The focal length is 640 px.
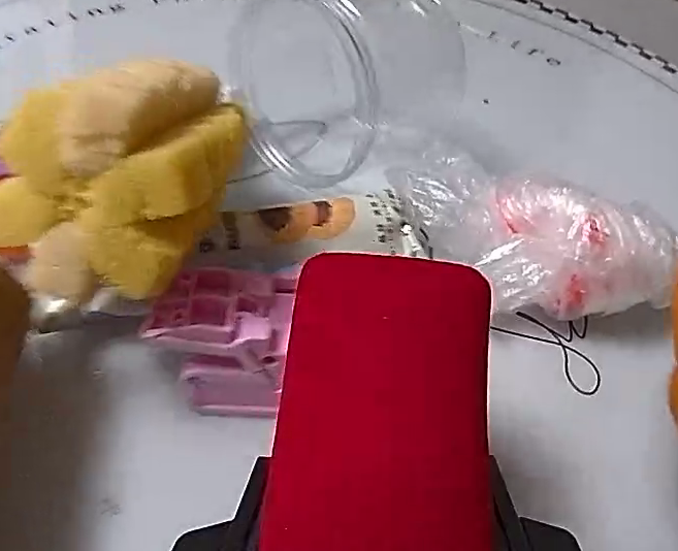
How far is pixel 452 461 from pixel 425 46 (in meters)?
0.171

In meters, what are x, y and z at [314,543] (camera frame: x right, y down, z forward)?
(-0.003, 0.034, 0.077)

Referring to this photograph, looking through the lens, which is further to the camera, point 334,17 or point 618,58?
point 618,58

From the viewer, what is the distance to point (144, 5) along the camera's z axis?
40.8 centimetres

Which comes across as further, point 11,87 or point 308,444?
point 11,87

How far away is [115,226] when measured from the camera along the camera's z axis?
135 mm

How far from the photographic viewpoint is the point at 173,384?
0.612 feet

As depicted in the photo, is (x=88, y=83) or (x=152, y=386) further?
(x=152, y=386)

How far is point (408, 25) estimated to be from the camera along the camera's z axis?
0.704 feet

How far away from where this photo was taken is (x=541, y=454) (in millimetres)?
182

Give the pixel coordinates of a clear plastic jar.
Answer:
(345, 77)

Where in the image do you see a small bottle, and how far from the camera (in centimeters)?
(423,61), 21.6 centimeters

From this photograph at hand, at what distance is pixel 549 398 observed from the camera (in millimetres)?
199

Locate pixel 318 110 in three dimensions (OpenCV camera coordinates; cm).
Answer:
(-1.1, -8.3, 31.4)

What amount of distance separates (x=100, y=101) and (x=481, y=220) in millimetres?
136

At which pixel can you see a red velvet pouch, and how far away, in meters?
[381, 464], 0.084 meters

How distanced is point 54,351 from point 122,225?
0.253 feet

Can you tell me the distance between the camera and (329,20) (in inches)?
8.41

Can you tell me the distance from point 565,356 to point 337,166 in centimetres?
12.9

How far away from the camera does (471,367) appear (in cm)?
9.5

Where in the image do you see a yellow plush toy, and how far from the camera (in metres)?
[128,165], 0.131 metres

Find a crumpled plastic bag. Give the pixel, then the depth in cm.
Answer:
(551, 242), 20.5 cm
